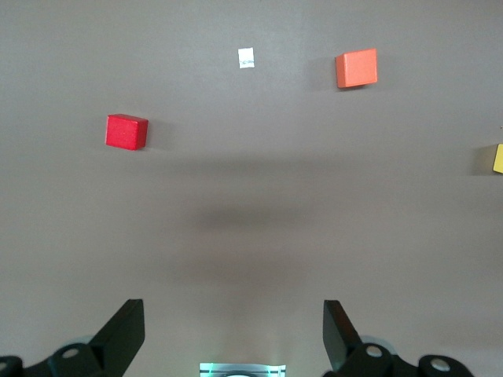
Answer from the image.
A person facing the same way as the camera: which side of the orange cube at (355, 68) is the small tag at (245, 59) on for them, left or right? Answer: Left.
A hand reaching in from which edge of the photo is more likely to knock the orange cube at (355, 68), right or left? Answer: Right.
